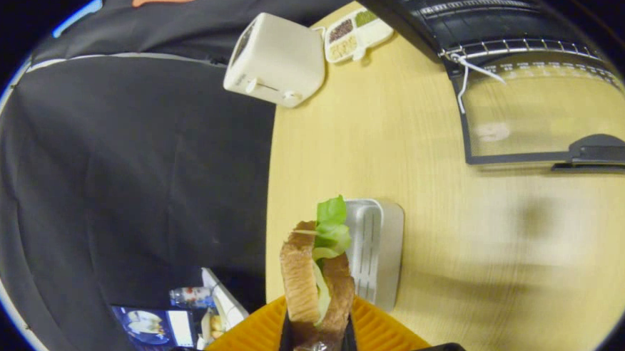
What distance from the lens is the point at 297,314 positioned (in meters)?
0.089

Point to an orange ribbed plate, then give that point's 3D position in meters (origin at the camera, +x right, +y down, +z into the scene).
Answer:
(379, 331), at (0.029, 0.076, 0.074)

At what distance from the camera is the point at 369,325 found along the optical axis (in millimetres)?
81

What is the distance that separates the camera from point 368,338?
6.9cm

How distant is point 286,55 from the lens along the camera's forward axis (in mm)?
324

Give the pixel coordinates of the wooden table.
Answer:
(497,267)

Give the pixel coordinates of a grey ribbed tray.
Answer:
(376, 245)

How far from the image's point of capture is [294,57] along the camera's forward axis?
0.334 meters

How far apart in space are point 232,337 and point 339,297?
0.058 meters

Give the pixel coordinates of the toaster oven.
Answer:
(461, 3)

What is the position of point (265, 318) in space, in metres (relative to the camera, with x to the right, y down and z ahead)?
(-0.025, 0.080, 0.090)

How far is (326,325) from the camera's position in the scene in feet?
0.286

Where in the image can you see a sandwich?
[315, 281]

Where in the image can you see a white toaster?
(276, 60)

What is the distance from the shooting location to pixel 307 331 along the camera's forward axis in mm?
85

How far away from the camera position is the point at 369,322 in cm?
8.3

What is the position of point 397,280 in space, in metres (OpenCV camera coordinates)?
(0.085, 0.117, 0.195)
